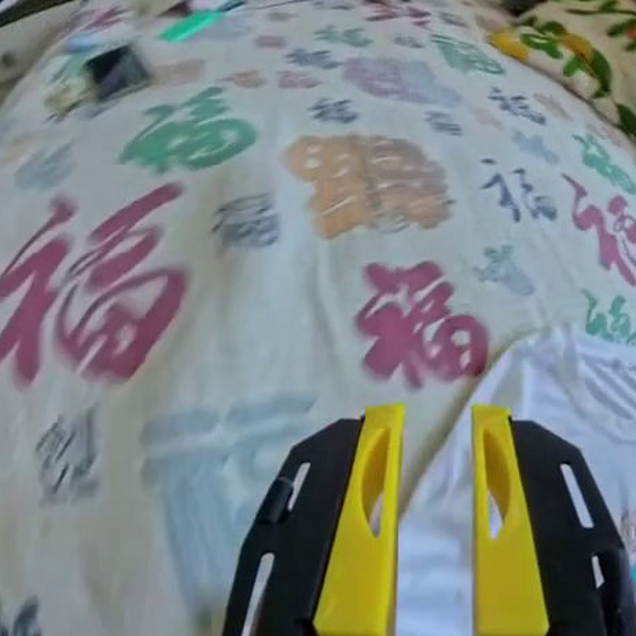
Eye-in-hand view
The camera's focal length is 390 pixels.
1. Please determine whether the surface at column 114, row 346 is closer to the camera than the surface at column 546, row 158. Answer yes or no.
yes
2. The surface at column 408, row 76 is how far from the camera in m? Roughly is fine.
I'd estimate 0.60 m.
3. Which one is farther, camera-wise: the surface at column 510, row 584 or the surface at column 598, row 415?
The surface at column 598, row 415 lies farther out.
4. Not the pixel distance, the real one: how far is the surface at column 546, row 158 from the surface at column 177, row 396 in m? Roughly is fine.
Best guess: 0.62 m.
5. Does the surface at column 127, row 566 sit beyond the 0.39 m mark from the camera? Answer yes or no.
no
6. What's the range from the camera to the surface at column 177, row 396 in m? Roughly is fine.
It's about 0.29 m away.
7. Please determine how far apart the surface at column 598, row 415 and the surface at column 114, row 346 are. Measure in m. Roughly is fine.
About 0.46 m apart.
